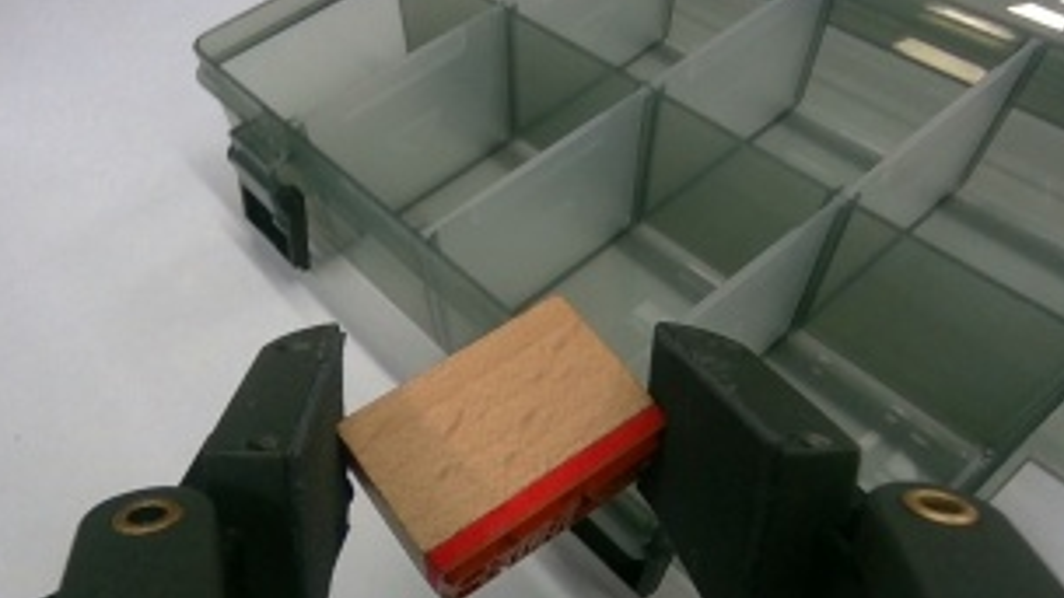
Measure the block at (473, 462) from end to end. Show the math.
Physical size ≈ 3.3 cm
Edges: (387, 520), (620, 364)
Size in pixels = √((620 - 387)² + (520 - 364)²) = 280 px
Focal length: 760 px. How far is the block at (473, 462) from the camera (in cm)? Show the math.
Depth = focal length · physical size / size in pixels = 760 · 3.3 / 280 = 9.0 cm
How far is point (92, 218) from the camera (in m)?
0.23
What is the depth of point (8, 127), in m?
0.25
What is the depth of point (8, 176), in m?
0.24
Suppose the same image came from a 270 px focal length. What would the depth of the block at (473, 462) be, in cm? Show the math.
Depth = focal length · physical size / size in pixels = 270 · 3.3 / 280 = 3.2 cm
